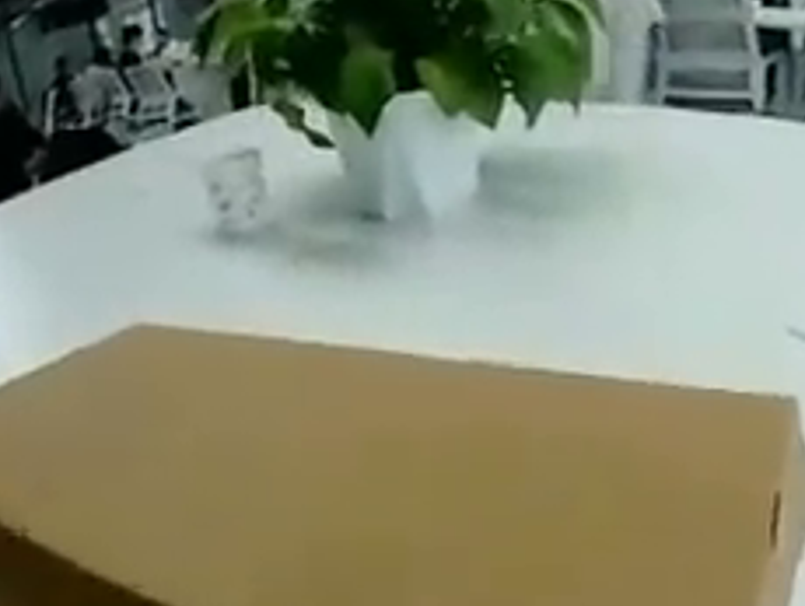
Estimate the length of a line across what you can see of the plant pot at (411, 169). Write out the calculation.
True size: about 14.9 cm
Opposite edges: (346, 179), (486, 132)
Size in the image = sqrt((486 - 346)^2 + (179 - 132)^2) = 148 px
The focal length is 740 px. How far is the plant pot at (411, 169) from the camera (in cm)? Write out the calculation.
Distance from the camera = focal length * true size / size in the image = 740 * 14.9 / 148 = 74.5 cm
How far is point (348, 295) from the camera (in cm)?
56.3
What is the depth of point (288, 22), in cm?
59.0
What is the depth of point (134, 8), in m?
4.990
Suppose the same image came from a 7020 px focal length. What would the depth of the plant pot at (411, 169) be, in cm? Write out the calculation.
Distance from the camera = focal length * true size / size in the image = 7020 * 14.9 / 148 = 706.7 cm
